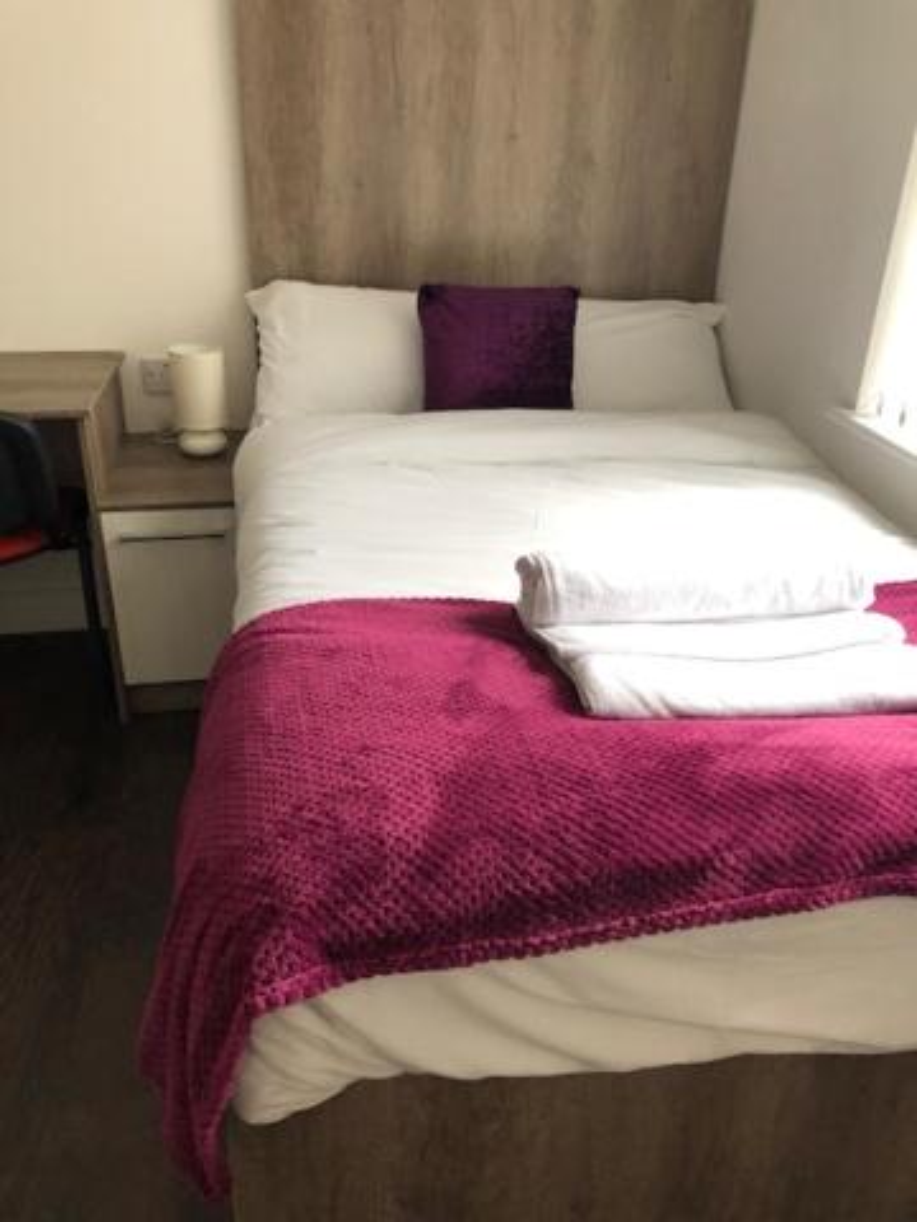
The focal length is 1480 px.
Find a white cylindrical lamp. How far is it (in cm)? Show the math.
Location: (199, 398)
Edge pixels: (194, 344), (205, 456)
Size in pixels = sqrt((205 - 194)**2 + (456 - 344)**2) = 113 px
Real size ~ 29.2 cm
Depth = focal length * real size / size in pixels = 1480 * 29.2 / 113 = 382.4 cm
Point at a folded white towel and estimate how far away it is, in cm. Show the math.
Location: (724, 637)
Edge pixels: (538, 640), (902, 632)
Size in pixels = sqrt((902 - 538)**2 + (640 - 632)**2) = 364 px
Real size ~ 65.6 cm
Depth = focal length * real size / size in pixels = 1480 * 65.6 / 364 = 266.7 cm
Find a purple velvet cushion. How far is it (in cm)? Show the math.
Location: (497, 347)
Edge pixels: (424, 344), (571, 347)
Size in pixels = sqrt((571 - 424)**2 + (347 - 344)**2) = 147 px
Real size ~ 38.0 cm
Depth = focal length * real size / size in pixels = 1480 * 38.0 / 147 = 382.6 cm
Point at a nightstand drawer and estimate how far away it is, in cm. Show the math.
Location: (169, 589)
Edge pixels: (169, 681), (171, 510)
Size in pixels = sqrt((171 - 169)**2 + (681 - 510)**2) = 171 px
Real size ~ 42.8 cm
Depth = focal length * real size / size in pixels = 1480 * 42.8 / 171 = 370.4 cm
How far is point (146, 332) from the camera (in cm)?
398.8
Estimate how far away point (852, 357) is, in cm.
354.4
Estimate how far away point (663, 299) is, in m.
4.153
